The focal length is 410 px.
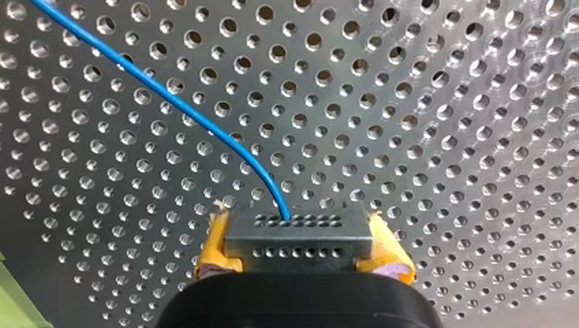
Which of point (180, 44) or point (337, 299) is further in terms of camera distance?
point (180, 44)

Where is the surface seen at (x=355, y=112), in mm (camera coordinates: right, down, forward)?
(37, -36, 236)

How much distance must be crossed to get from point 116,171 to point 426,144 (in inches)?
7.54

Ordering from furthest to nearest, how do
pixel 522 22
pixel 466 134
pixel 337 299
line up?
pixel 466 134 > pixel 522 22 > pixel 337 299

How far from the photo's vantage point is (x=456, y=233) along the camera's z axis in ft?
0.912

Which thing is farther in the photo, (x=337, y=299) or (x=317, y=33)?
(x=317, y=33)

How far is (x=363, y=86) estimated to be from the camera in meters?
0.228

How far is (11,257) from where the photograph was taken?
0.956 feet

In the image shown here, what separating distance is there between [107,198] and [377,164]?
0.570 feet

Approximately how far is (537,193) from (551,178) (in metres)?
0.012

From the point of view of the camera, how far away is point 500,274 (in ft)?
0.972

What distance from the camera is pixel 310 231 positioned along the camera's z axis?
4.48 inches

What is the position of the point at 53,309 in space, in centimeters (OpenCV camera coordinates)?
(-18.2, 10.3, 31.7)

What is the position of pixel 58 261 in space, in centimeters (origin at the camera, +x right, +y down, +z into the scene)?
(-16.5, 6.1, 29.3)

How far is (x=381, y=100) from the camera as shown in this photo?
0.760ft

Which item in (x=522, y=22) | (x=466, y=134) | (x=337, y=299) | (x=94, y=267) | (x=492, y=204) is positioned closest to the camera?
(x=337, y=299)

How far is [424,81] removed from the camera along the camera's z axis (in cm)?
22.6

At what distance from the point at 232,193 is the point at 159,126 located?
0.199 ft

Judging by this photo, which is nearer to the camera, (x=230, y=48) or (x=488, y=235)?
(x=230, y=48)

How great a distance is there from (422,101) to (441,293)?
153 millimetres

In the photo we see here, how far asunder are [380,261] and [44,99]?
213 millimetres

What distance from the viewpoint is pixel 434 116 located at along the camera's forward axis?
0.776 feet

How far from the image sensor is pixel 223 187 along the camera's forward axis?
10.29 inches
